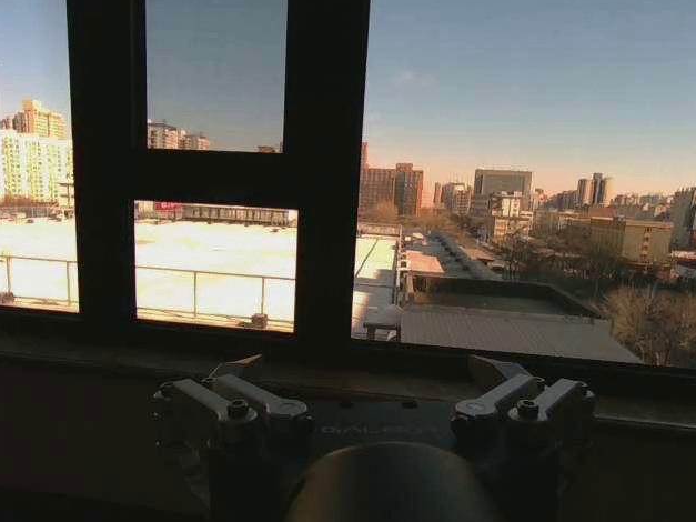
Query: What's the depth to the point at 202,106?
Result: The camera is separated from the point at 202,106 by 968 millimeters.
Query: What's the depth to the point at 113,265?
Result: The camera is separated from the point at 113,265 by 1053 millimeters.
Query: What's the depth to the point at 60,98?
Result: The camera is separated from the point at 60,98 by 1012 millimeters.
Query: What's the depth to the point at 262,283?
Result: The camera is separated from the point at 262,283 by 1011 millimeters.
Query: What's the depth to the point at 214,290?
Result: The camera is separated from the point at 214,290 by 1035 millimeters.
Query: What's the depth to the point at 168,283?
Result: The camera is separated from the point at 168,283 by 1050 millimeters.
